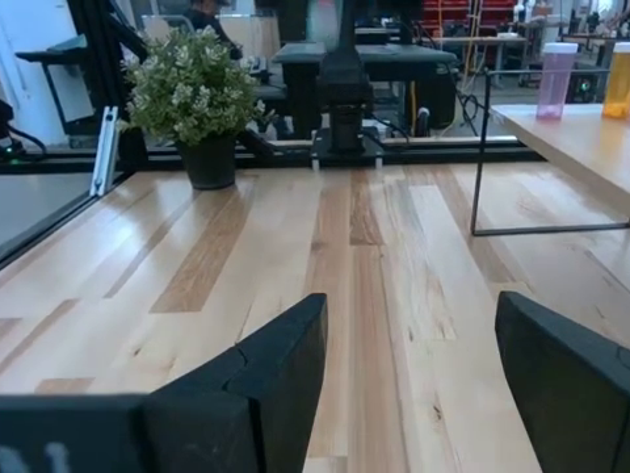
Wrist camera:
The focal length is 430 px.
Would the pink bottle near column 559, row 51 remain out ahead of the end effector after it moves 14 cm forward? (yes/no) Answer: yes
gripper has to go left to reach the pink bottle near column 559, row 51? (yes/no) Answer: no
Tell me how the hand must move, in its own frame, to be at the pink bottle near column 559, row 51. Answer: right 14.5 cm, up 7.7 cm and forward 29.3 cm
